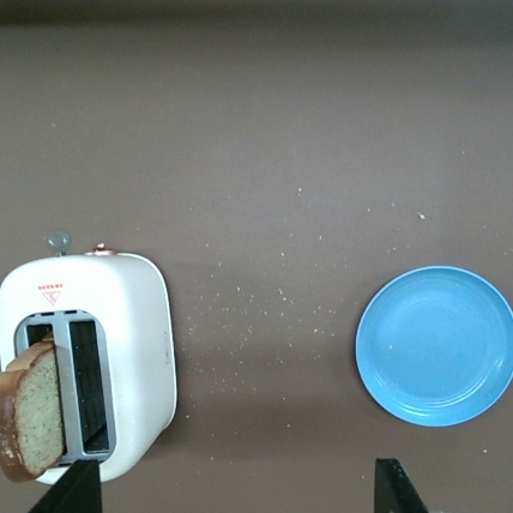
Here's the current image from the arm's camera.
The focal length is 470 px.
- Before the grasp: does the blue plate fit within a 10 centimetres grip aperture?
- No
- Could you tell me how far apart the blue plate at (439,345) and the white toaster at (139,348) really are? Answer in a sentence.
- A straight line from the blue plate to the white toaster would be 36.1 centimetres long.
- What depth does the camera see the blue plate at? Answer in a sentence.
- From the lens, the blue plate is about 57.9 centimetres away.
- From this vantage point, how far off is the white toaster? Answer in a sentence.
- Relative to the camera, the white toaster sits at a depth of 45.6 centimetres.
